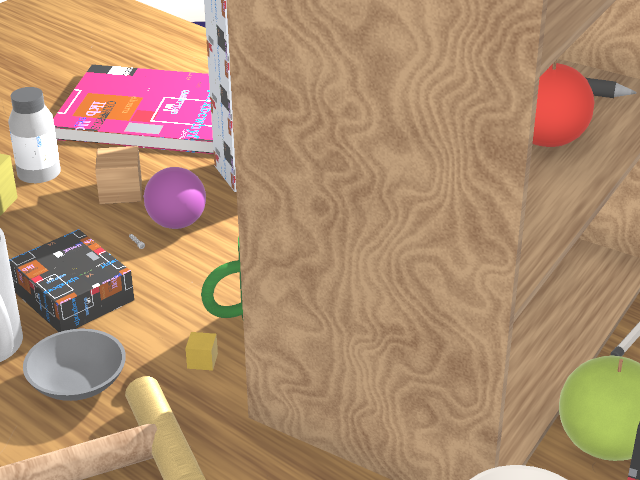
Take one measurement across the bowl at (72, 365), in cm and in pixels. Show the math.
True span ≈ 7.7 cm
Edge pixels: (23, 365), (123, 365)
Span in the image = 123 − 23 = 100 px
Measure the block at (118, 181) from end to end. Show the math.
True span ≈ 5.3 cm
Edge pixels: (116, 147), (120, 202)
Span in the image = √((120 − 116)² + (202 − 147)²) = 55 px
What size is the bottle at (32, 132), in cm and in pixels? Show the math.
True span ≈ 9.4 cm
Edge pixels: (25, 87), (41, 182)
Span in the image = √((41 − 25)² + (182 − 87)²) = 96 px
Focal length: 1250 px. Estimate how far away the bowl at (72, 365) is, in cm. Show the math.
Distance = focal length × true span ÷ span in the image = 1250 × 7.7 ÷ 100 = 96.2 cm
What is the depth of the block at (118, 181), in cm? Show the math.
Distance = focal length × true span ÷ span in the image = 1250 × 5.3 ÷ 55 = 120.5 cm
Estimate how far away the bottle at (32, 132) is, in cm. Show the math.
Distance = focal length × true span ÷ span in the image = 1250 × 9.4 ÷ 96 = 122.4 cm
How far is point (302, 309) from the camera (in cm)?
85.5
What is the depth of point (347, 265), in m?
0.81
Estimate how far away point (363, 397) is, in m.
0.87
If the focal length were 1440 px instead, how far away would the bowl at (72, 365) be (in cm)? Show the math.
Distance = focal length × true span ÷ span in the image = 1440 × 7.7 ÷ 100 = 110.9 cm
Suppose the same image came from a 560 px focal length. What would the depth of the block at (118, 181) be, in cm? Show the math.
Distance = focal length × true span ÷ span in the image = 560 × 5.3 ÷ 55 = 54.0 cm
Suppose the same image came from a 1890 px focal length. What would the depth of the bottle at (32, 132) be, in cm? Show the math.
Distance = focal length × true span ÷ span in the image = 1890 × 9.4 ÷ 96 = 185.1 cm
